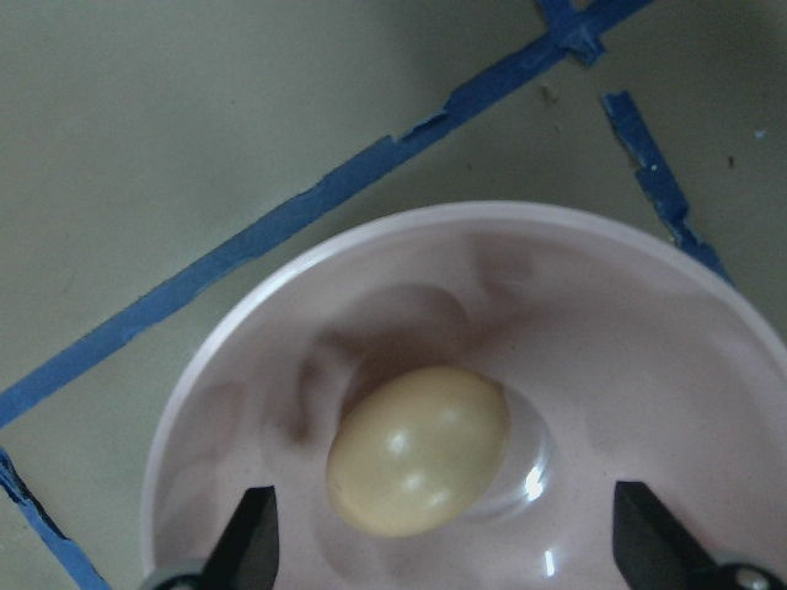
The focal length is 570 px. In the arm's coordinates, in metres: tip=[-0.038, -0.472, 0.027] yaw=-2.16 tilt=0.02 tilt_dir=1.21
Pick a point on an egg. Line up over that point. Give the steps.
Egg: pixel (416, 454)
Where the gripper would land: (441, 501)
Offset right in the image ≈ -0.006 m
Offset up in the image ≈ 0.015 m
Image right, in the arm's axes = (cos(yaw), sin(yaw)) = (cos(-2.16), sin(-2.16)) = (-0.556, -0.831)
Image up, in the arm's axes = (-sin(yaw), cos(yaw)) = (0.831, -0.556)
Move = offset right · image right + offset up · image up = -0.006 · (-0.556, -0.831) + 0.015 · (0.831, -0.556) = (0.016, -0.003) m
Goal = tip + move = (-0.038, -0.472) + (0.016, -0.003) = (-0.022, -0.475) m
Distance to move = √(0.016² + (-0.003)²) = 0.016 m
Lined up to begin with (within 0.02 m)? 0.016 < 0.02, so yes
